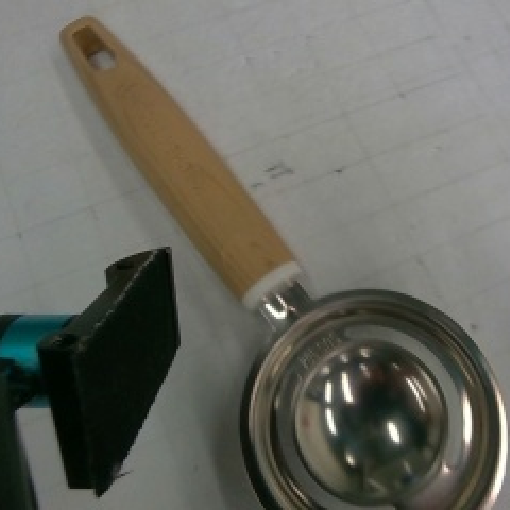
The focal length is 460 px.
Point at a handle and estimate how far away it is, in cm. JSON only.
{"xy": [213, 207], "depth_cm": 13.6}
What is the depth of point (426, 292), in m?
0.152
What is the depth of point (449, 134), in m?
0.169
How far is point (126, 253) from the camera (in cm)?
15.0
